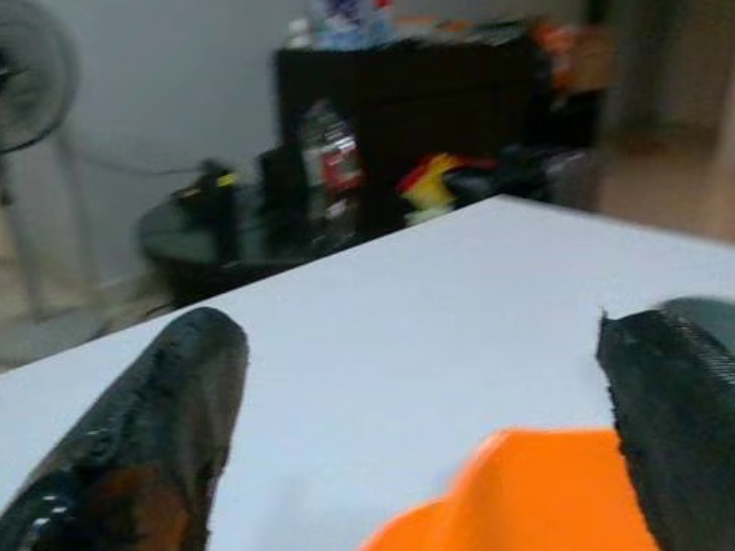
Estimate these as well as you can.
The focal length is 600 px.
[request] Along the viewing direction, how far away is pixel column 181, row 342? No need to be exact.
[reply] 8 cm
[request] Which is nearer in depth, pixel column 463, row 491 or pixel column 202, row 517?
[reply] pixel column 202, row 517
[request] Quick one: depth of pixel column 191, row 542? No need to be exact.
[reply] 7 cm
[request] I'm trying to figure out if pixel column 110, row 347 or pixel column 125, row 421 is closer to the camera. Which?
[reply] pixel column 125, row 421
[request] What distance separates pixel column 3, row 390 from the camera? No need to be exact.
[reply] 43 cm
